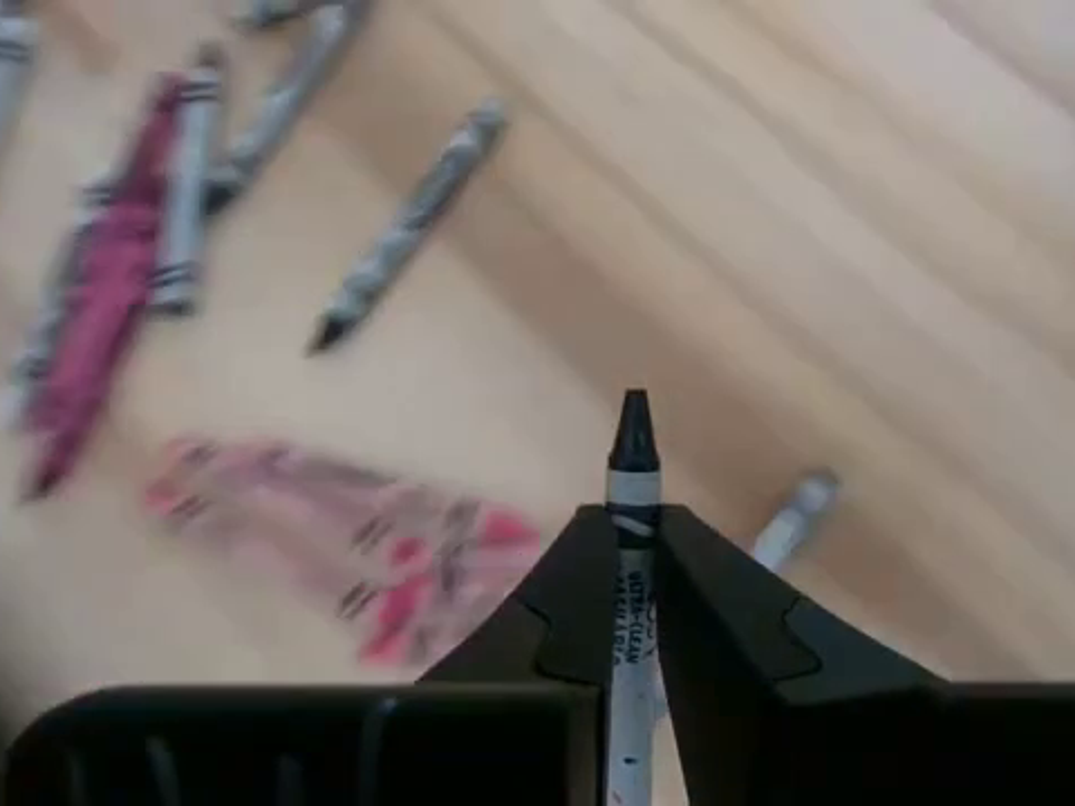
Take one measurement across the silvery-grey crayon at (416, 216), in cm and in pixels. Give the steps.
Real size ~ 9.4 cm
Opposite edges: (315, 351), (501, 104)
Size in pixels = sqrt((501 - 315)**2 + (351 - 104)**2) = 309 px
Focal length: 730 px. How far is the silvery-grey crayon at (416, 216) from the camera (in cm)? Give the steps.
Depth = focal length * real size / size in pixels = 730 * 9.4 / 309 = 22.2 cm
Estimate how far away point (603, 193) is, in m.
0.212
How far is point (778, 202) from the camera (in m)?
0.203
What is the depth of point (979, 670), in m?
0.180
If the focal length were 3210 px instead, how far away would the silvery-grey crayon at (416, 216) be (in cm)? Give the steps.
Depth = focal length * real size / size in pixels = 3210 * 9.4 / 309 = 97.7 cm
